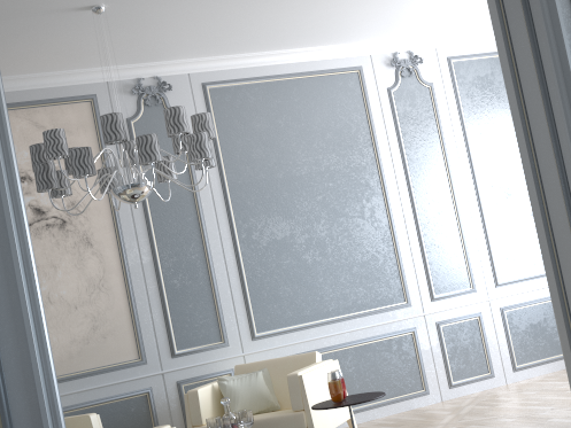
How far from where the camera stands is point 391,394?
7.40 meters

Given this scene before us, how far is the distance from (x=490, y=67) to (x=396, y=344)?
239 centimetres

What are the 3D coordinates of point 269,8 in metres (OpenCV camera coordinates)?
(-0.10, -1.25, 6.23)

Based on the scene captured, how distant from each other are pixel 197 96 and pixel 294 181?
3.04 feet

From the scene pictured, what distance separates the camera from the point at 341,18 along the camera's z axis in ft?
22.4

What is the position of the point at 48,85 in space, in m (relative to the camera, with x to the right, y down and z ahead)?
(-1.57, -0.85, 6.75)

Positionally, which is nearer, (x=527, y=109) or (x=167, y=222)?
(x=527, y=109)

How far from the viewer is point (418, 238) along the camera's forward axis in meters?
7.67

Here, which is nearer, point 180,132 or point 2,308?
point 2,308

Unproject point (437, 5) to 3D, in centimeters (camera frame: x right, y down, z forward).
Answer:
(103, -143, 698)

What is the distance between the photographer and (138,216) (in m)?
6.86

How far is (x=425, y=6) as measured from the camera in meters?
6.95

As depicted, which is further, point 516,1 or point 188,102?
point 188,102

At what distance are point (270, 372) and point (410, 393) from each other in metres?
1.41

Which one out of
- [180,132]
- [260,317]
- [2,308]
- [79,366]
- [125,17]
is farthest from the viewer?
[260,317]

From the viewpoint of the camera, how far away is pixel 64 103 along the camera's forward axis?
6.78 meters

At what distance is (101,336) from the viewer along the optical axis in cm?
665

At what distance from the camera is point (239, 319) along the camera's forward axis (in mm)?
7033

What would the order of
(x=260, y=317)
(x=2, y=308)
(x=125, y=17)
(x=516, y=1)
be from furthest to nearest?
(x=260, y=317)
(x=125, y=17)
(x=516, y=1)
(x=2, y=308)

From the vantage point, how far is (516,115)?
406 centimetres

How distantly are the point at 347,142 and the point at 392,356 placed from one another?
161cm

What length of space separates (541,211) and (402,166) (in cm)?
375

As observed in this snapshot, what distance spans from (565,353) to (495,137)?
428cm
